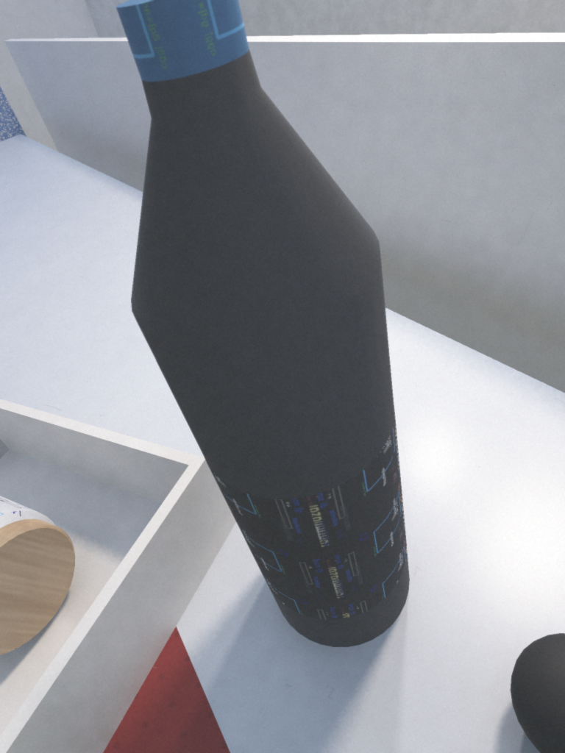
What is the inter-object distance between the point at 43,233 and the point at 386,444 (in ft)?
2.830

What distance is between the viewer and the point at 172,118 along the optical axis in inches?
5.22

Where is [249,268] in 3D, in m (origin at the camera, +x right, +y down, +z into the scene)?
(-0.009, -0.030, 0.140)

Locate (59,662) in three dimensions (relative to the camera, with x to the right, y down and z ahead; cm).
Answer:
(-10.9, 14.1, 25.0)

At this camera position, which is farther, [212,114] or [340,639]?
[340,639]

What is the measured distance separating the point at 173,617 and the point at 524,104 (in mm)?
444

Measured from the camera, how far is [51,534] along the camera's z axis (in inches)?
12.99

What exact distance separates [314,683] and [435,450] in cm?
18.2

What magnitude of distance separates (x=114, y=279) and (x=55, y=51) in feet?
2.567

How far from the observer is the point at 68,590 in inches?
13.77

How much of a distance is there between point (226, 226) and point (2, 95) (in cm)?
170.5

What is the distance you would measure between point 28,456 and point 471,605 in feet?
1.284

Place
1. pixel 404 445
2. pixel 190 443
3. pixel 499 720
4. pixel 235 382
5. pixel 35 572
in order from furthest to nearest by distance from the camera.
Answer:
pixel 190 443, pixel 404 445, pixel 35 572, pixel 499 720, pixel 235 382

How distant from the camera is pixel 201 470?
326 mm

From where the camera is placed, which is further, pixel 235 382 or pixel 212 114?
pixel 235 382

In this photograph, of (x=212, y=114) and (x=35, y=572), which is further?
(x=35, y=572)

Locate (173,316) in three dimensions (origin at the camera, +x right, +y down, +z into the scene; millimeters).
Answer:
(-32, -18, 150)

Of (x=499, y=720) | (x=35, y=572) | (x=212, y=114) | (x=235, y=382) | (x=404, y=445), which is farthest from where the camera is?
(x=404, y=445)

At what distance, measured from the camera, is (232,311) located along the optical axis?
0.470ft

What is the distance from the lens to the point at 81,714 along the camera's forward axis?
0.867 ft

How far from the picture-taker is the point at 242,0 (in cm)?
258.7

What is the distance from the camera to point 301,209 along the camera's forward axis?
0.466 feet

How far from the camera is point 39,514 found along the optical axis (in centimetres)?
34.2
